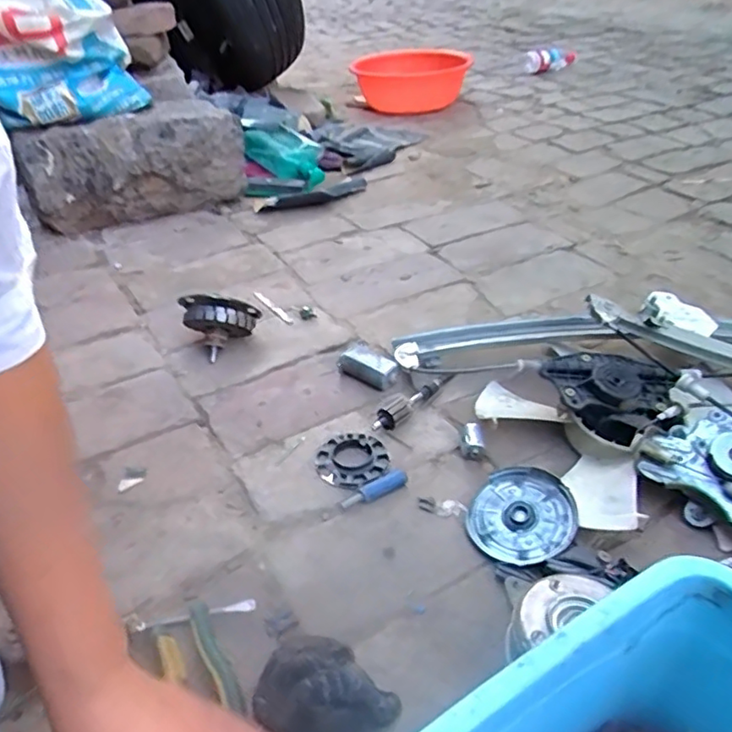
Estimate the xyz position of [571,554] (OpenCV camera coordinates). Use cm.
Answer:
(17.5, 16.1, 50.6)

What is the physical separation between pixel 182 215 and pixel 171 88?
0.940ft

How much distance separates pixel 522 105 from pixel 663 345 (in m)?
1.43

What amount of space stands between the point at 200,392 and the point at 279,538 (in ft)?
0.82

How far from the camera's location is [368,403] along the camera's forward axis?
70.8 cm

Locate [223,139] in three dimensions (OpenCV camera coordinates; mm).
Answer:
(-277, -439, 1157)

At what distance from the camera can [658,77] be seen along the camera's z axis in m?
1.93

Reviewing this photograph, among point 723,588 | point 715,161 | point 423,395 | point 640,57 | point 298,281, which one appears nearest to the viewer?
point 723,588

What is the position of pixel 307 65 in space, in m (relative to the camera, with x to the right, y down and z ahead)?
(-0.251, -1.284, 2.544)

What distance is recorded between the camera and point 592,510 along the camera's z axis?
0.54 meters

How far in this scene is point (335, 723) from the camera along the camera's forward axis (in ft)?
1.33

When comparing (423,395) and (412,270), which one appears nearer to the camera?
(423,395)

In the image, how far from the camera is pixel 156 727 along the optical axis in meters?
0.32

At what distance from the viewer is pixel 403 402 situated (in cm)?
68.8

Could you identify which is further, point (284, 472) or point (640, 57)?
point (640, 57)

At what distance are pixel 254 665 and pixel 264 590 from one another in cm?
6.9

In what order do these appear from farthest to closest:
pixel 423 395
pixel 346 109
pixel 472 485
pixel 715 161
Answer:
pixel 346 109 > pixel 715 161 > pixel 423 395 > pixel 472 485

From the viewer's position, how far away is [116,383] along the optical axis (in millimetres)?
745

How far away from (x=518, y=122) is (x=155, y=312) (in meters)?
1.28

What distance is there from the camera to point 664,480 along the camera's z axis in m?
0.55

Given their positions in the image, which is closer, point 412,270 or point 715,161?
point 412,270

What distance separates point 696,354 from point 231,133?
0.91 m

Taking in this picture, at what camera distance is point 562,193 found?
125.6 cm
